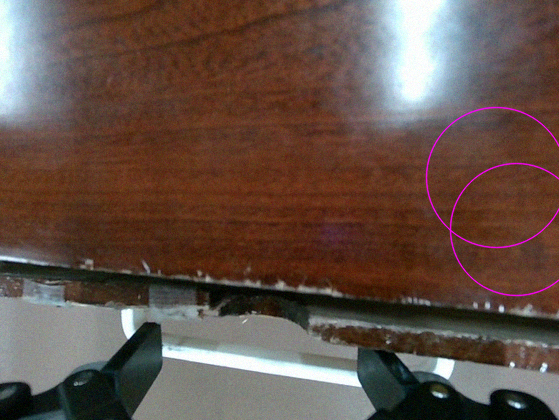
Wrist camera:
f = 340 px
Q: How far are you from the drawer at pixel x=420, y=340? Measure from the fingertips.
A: 0.085 meters away.
